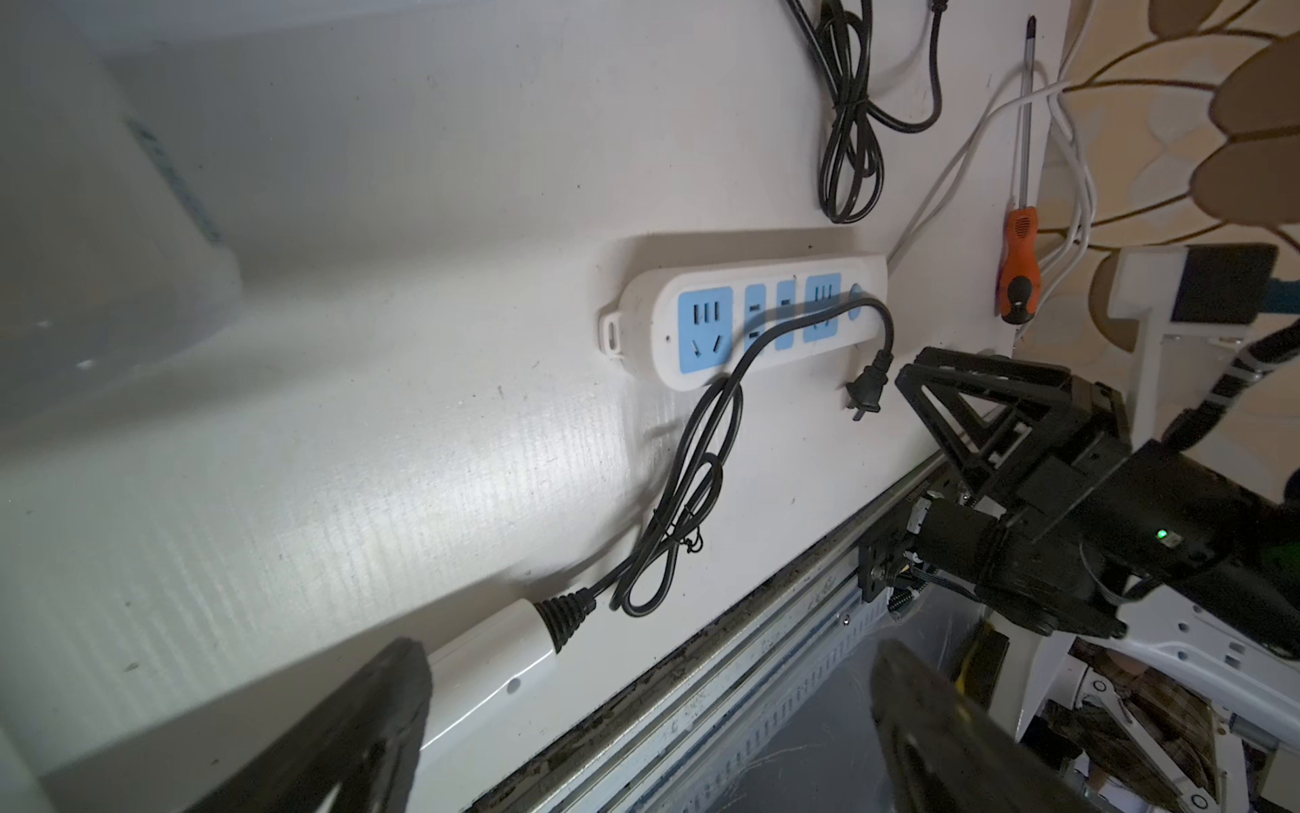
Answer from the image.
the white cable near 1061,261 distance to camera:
54.2 cm
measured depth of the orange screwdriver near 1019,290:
46.5 cm
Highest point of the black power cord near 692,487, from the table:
3.3 cm
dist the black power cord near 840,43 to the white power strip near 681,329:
17.7 cm
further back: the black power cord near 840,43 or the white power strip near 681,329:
the black power cord
